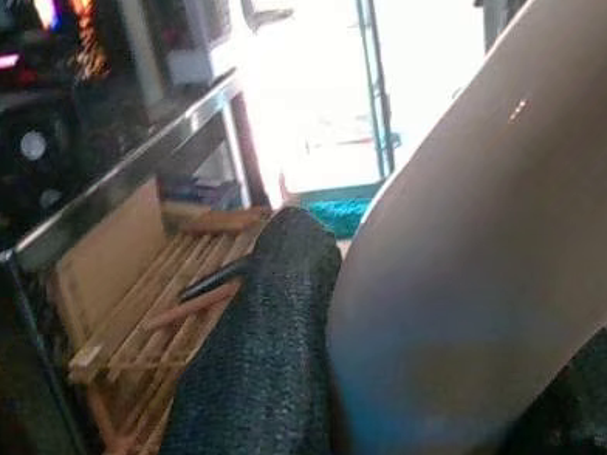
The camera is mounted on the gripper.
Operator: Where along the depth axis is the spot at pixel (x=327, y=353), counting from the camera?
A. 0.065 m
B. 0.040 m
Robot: A. 0.065 m
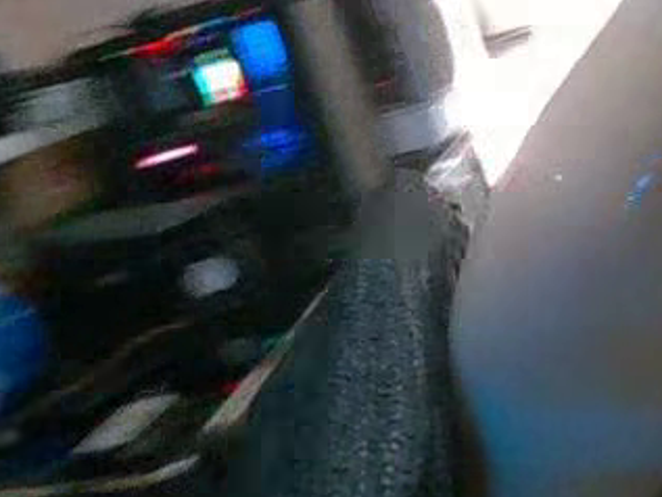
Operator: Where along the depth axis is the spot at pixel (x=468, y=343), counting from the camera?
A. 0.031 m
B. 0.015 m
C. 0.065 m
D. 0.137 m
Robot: C. 0.065 m
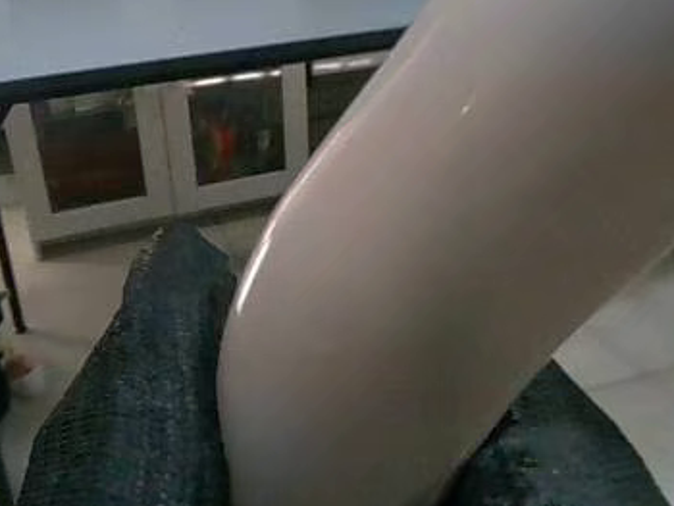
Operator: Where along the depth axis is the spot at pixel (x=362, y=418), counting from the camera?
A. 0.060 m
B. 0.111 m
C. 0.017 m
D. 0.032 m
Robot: A. 0.060 m
